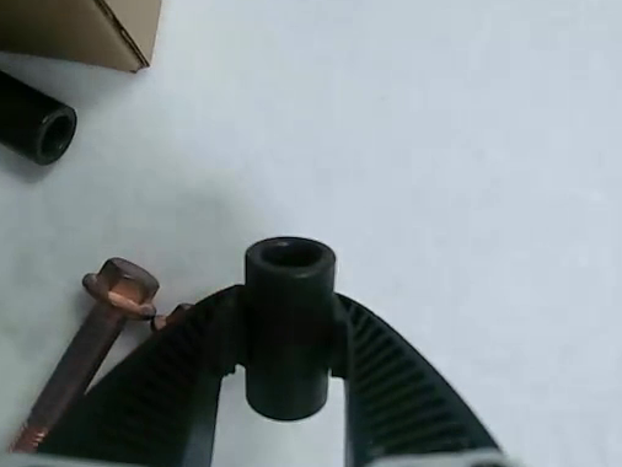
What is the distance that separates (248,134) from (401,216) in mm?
53

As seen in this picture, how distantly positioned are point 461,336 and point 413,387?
0.227ft

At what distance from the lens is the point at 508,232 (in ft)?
0.547

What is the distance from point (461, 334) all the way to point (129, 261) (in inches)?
3.91

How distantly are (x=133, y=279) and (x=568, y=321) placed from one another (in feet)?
0.415

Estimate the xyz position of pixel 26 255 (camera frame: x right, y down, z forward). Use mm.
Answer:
(-85, 6, 165)

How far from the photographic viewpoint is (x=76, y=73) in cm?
16.8

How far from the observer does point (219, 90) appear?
0.552 ft

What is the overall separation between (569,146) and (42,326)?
166mm

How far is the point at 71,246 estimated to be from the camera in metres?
0.165

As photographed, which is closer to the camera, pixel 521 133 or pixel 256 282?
pixel 256 282

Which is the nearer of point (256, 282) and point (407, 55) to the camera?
point (256, 282)

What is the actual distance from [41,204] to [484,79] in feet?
0.456

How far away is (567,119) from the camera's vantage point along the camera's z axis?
169mm

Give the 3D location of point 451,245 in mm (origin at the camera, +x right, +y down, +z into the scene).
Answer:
(42, 3, 167)

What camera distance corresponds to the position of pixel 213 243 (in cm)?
16.5

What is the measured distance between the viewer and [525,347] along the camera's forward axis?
16.6 centimetres

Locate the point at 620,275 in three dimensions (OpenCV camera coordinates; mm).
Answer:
(92, 13, 167)

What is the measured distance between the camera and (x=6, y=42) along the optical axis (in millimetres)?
161

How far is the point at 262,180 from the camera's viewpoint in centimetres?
16.7
